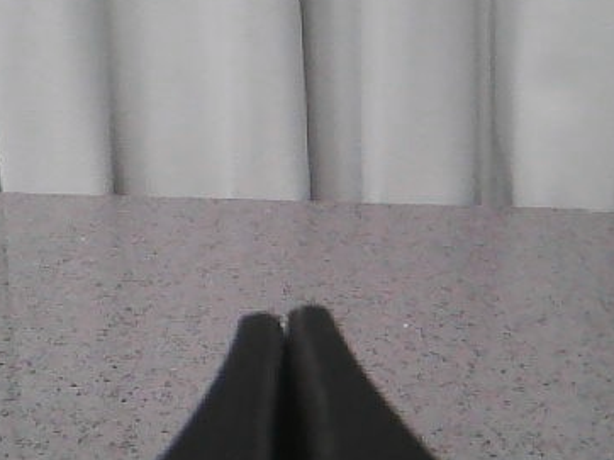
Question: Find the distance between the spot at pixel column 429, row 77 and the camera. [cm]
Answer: 65.8 centimeters

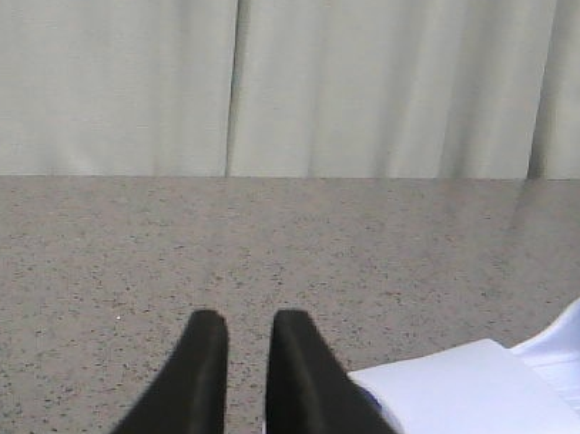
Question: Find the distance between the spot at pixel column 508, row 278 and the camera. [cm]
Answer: 56.7 centimeters

